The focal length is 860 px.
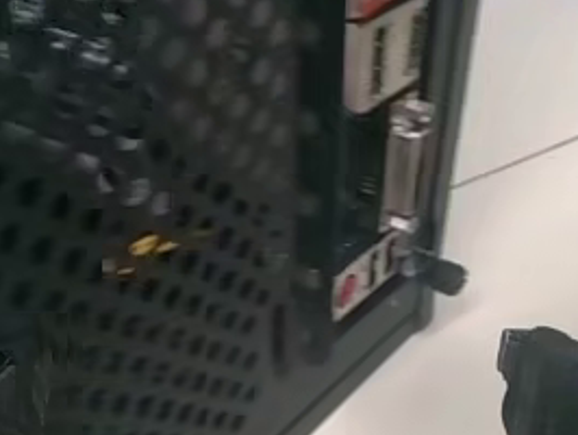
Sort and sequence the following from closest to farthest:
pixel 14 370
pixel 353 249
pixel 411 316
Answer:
pixel 14 370 < pixel 353 249 < pixel 411 316

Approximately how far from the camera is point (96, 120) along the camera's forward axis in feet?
0.40

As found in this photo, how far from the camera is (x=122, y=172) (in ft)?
0.43

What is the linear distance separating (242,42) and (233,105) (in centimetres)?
1.1

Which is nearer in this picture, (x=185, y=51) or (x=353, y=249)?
(x=185, y=51)

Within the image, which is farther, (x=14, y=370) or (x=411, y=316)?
(x=411, y=316)

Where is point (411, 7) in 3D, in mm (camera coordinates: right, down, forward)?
(25, -44, 187)

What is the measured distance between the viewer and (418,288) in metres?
0.25

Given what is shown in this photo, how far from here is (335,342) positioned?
0.710 ft

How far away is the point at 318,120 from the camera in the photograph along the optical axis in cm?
17.0

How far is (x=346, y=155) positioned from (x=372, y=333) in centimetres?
6.8

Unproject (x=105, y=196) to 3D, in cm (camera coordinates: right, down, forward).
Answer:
(-2.8, -0.3, 12.9)

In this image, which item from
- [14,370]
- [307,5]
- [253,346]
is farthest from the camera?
[253,346]

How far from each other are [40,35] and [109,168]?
0.03 m

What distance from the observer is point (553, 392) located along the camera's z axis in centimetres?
9.2

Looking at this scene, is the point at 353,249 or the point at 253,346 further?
the point at 353,249

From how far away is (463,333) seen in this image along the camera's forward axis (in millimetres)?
260

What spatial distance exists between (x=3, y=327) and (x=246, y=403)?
0.08 meters

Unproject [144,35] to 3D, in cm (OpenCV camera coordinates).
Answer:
(-2.1, -2.6, 12.4)

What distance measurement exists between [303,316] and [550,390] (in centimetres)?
10.8

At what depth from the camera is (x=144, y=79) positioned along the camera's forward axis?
12.7cm

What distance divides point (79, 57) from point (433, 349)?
16.8 cm

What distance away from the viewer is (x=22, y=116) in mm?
111
